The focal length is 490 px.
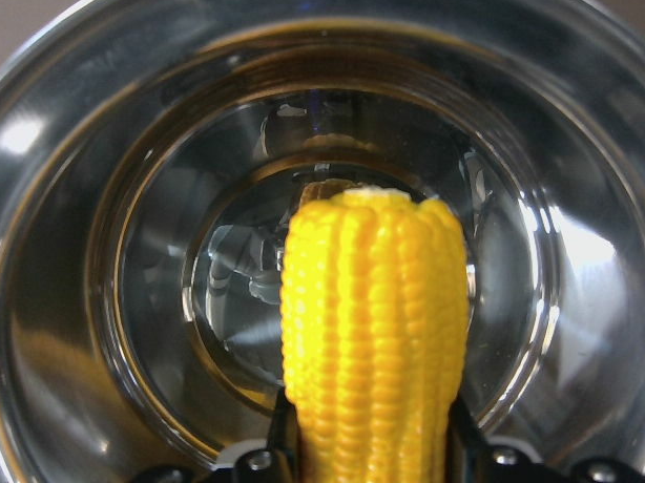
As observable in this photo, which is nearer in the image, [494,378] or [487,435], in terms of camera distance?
[487,435]

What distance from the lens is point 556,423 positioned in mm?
199

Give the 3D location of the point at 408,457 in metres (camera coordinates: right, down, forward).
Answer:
(0.024, 0.060, 0.134)

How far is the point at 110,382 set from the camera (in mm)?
203

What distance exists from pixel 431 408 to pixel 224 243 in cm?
12.4

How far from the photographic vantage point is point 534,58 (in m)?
0.123

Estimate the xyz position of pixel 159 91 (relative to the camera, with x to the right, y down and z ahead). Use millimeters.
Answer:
(-47, -43, 140)

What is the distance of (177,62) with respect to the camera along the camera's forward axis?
126mm

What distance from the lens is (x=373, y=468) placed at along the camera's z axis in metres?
0.135

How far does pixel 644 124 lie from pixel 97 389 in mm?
208

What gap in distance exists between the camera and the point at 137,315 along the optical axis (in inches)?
8.41

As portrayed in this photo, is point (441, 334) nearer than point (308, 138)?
Yes

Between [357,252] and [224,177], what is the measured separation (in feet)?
0.329

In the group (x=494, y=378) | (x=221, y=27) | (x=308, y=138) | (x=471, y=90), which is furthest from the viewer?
(x=494, y=378)

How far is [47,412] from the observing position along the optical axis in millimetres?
168

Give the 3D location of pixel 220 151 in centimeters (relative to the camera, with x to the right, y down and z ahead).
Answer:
(-4.1, -3.6, 19.4)

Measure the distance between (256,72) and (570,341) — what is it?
0.161 meters

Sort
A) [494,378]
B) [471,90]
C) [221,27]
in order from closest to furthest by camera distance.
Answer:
[221,27] → [471,90] → [494,378]

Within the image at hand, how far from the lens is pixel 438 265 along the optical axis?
0.128m

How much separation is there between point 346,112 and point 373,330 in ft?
0.314

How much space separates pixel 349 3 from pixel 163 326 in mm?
161

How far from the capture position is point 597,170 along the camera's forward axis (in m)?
0.152
